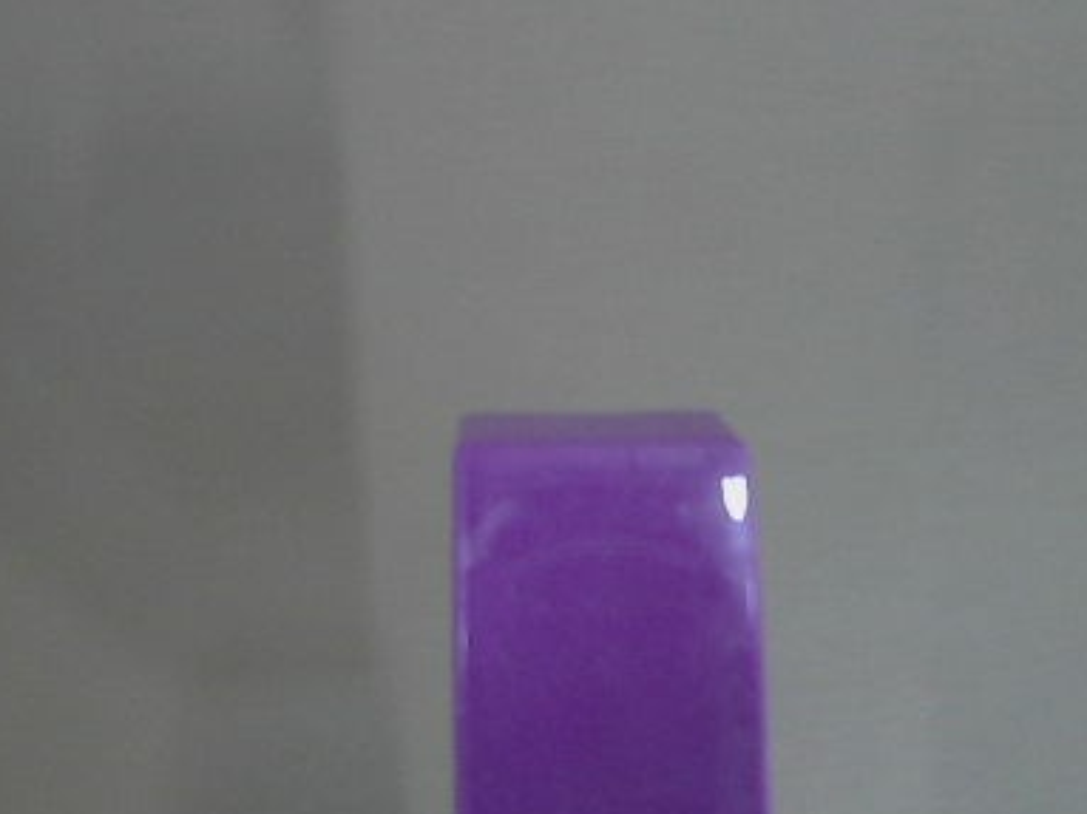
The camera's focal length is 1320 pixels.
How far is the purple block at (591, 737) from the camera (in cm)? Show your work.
Physical size ≈ 3.0 cm
Edge pixels: (459, 739), (762, 736)
Size in pixels = √((762 − 459)² + (739 − 736)²) = 303 px
Depth = focal length × physical size / size in pixels = 1320 × 3.0 / 303 = 13.1 cm
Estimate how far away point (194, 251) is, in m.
0.216
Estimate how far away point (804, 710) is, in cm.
22.8
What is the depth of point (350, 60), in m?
0.213
